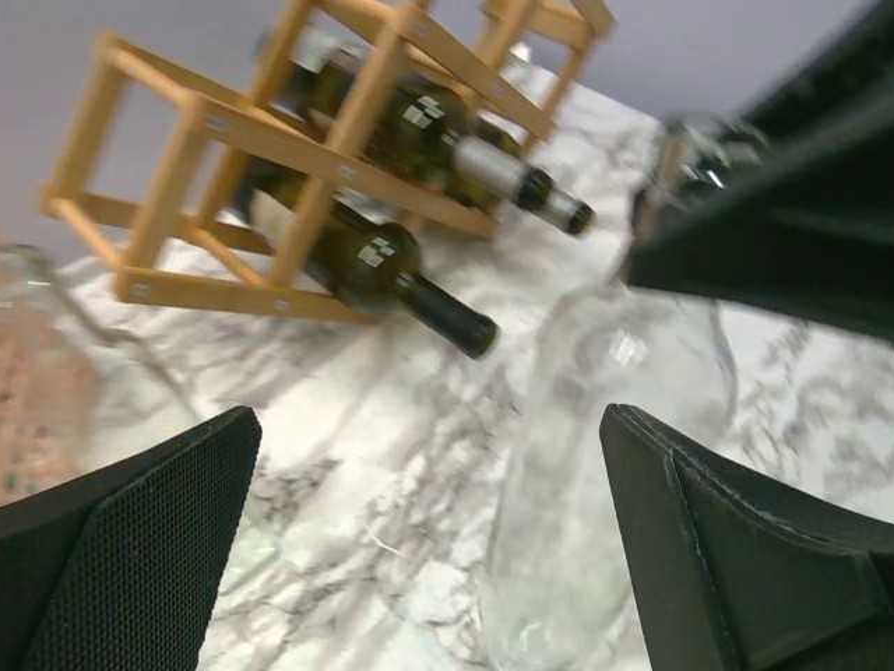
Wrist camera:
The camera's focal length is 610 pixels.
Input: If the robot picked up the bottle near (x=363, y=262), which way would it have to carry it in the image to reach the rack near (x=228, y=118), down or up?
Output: Up
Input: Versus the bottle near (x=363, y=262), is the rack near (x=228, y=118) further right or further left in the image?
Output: Left
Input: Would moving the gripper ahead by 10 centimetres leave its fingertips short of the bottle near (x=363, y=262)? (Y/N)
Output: Y
